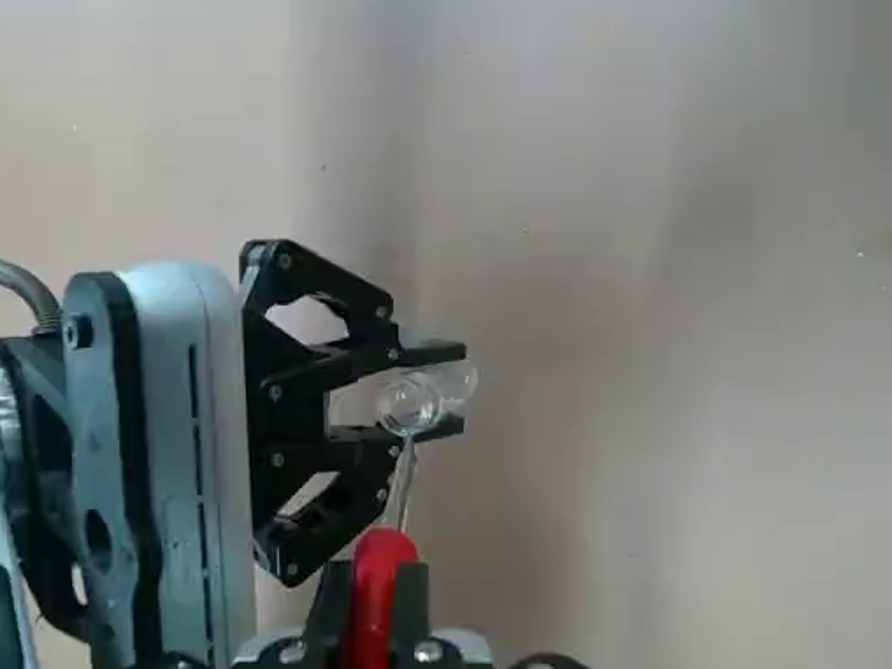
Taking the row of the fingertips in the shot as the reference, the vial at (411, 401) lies above it.
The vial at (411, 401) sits 13.7 cm from the gripper's fingertips.
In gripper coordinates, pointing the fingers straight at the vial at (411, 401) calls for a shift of 0.6 cm right and 2.1 cm up.
